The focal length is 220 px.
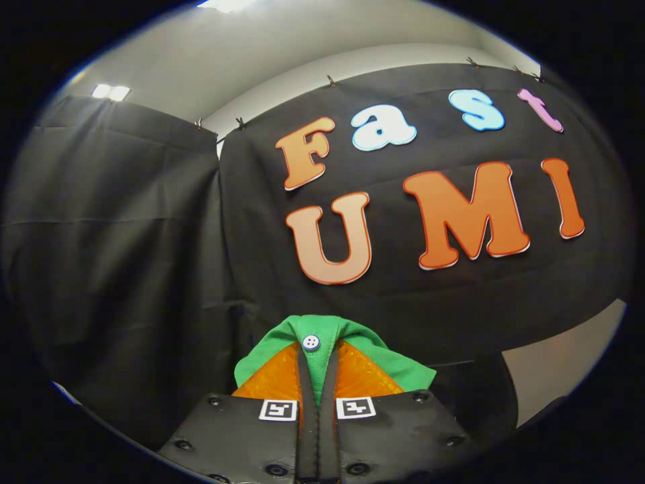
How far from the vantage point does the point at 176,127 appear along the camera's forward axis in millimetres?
645

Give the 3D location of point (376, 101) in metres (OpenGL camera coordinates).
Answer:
(0.225, 0.661, -0.679)

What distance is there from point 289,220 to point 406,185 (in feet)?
1.451

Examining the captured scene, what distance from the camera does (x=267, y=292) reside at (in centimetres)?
80.3

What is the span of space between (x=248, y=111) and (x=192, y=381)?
2.109 metres

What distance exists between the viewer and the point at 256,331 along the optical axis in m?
0.745

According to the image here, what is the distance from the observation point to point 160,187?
57.6cm

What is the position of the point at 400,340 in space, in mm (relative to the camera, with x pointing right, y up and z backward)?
(259, -369, -608)

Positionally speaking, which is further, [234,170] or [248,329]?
[234,170]

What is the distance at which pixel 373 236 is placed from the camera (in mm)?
670

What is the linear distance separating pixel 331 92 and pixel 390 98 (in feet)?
0.952

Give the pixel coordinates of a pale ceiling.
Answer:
(259,60)

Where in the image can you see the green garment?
(321,366)

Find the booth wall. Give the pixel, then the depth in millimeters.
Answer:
(150, 268), 493 millimeters

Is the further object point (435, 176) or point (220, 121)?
point (220, 121)

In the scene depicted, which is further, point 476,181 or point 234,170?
point 234,170

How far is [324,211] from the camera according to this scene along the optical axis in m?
0.747

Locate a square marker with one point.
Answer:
(279, 409)

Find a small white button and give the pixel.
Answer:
(310,342)

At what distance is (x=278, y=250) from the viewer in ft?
2.675

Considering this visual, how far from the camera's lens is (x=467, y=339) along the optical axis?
505 mm

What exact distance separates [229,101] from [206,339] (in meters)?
2.437
